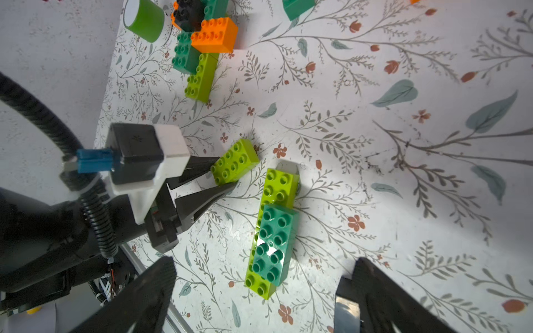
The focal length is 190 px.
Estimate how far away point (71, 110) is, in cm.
52.2
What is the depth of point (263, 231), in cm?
18.1
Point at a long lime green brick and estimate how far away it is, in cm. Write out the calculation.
Position in the image: (239, 160)
Edges: (225, 153), (244, 174)
Size in pixels = sqrt((244 - 225)**2 + (174 - 153)**2) = 28 px
Physical size ~ 3.3 cm
Depth = focal length * physical size / size in pixels = 190 * 3.3 / 28 = 22.4 cm
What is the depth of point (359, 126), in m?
0.181
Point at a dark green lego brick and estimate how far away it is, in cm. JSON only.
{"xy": [278, 230], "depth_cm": 17.5}
